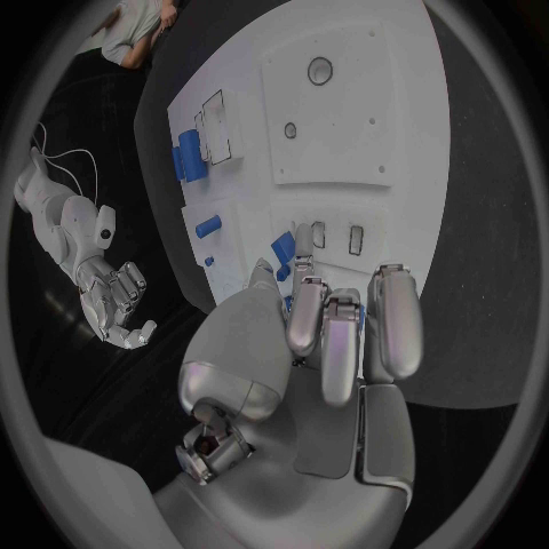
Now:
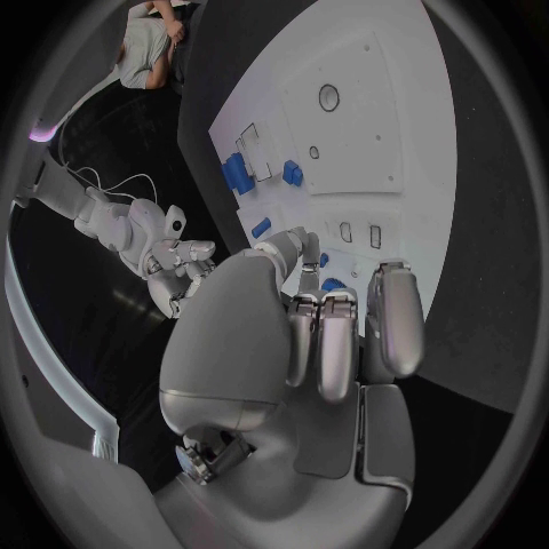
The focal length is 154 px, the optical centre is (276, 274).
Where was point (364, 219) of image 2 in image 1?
[344, 217]
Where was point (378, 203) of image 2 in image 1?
[362, 199]
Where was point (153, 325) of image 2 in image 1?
[82, 341]
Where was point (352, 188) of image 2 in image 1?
[334, 177]
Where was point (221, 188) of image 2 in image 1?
[168, 180]
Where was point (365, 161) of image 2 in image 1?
[354, 146]
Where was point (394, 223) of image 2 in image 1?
[380, 224]
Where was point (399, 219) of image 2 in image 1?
[387, 218]
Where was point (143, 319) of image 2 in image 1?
[72, 332]
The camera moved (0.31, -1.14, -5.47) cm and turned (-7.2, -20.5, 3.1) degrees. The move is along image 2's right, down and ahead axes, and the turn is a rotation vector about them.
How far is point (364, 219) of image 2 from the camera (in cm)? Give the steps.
In image 1: (344, 217)
Lens distortion: too large to triangulate
Depth ≈ 14.6 cm
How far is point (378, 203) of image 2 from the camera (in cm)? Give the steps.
In image 1: (362, 199)
Lens distortion: too large to triangulate
Depth ≈ 12.9 cm
